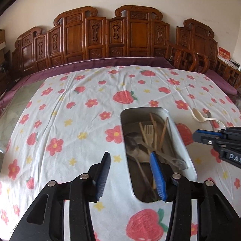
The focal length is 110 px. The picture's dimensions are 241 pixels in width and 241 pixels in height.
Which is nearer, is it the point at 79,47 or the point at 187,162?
the point at 187,162

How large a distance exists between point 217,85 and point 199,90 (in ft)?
1.938

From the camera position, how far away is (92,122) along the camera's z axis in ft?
1.042

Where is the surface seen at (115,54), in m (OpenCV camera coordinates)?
(-0.071, -0.714, 1.082)

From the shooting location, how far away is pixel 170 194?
60 mm

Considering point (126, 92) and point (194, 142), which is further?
point (126, 92)

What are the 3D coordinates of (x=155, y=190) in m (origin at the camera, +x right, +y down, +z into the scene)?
(0.067, 0.139, 0.190)

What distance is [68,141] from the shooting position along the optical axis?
0.902 feet

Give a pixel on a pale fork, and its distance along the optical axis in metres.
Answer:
[149,130], 0.281 metres

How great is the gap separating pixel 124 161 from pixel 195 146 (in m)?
0.193

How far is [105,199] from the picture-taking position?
182 millimetres

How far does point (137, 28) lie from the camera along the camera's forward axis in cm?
91.4

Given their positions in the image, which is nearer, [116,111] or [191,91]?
[116,111]

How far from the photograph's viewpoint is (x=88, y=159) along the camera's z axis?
0.243 m

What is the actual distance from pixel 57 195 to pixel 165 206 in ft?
0.673

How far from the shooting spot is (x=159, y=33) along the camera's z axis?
3.068 ft

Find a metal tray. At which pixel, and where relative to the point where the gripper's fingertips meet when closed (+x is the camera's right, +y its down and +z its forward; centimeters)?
(180, 143), offset (11.3, 0.5, 8.4)

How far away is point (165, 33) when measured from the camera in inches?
36.72

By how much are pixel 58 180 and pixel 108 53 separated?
1.214m
